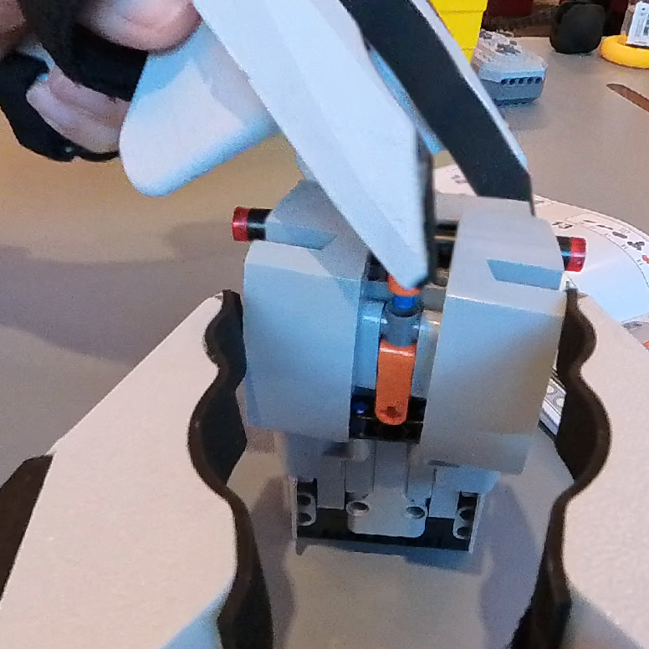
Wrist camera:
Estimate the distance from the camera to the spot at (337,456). 0.172 metres
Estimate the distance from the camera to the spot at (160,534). 0.081 metres
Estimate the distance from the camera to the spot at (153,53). 0.149 metres
